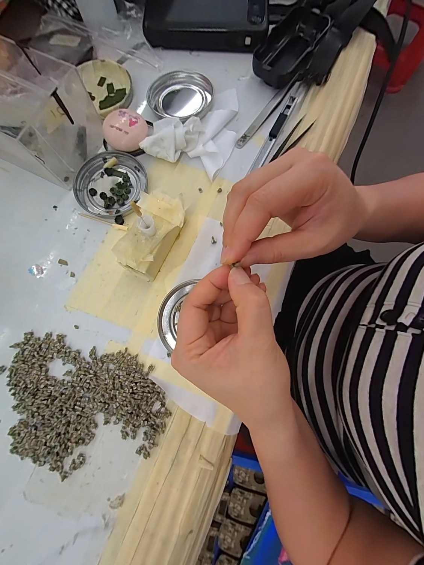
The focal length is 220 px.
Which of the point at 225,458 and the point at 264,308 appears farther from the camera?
the point at 225,458

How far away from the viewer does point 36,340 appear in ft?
0.70

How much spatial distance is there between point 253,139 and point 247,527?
650 millimetres

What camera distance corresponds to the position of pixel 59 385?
205 millimetres

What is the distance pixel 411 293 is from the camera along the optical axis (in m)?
0.19

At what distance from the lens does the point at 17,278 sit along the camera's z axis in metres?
0.23

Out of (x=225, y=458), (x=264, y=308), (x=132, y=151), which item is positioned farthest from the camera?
(x=132, y=151)

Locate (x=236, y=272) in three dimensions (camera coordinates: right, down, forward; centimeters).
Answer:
(1.7, -0.7, 14.6)

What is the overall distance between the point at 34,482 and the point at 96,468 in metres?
0.05

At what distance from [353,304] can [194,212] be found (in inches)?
8.87

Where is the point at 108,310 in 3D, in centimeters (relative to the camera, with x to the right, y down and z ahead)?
(-10.5, 2.8, 22.3)

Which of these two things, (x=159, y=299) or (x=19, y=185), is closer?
(x=159, y=299)

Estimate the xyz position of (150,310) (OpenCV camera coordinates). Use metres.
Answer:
(-0.063, 0.029, 0.224)

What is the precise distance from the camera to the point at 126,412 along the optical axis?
0.20 m

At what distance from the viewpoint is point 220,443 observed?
0.20 meters

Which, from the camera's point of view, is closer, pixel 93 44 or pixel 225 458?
pixel 225 458

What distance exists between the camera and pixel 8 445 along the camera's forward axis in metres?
0.20

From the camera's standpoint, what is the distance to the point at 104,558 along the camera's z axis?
181mm

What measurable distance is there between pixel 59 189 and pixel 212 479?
33.4 centimetres

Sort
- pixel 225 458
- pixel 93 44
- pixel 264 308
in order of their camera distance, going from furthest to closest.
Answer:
pixel 93 44
pixel 225 458
pixel 264 308

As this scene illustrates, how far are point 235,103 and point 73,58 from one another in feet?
0.70

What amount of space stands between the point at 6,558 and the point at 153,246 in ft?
0.94

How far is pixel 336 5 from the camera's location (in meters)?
0.27
